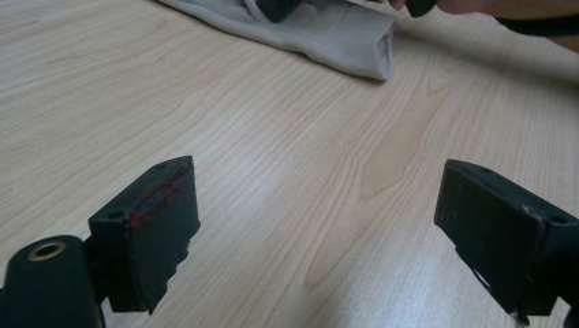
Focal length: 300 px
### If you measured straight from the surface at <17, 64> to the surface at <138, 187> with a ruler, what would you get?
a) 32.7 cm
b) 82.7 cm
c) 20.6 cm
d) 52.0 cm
c) 20.6 cm

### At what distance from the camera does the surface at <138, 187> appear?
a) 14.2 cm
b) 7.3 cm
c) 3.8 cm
b) 7.3 cm

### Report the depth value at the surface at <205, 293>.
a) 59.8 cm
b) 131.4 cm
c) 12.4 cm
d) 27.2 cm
c) 12.4 cm

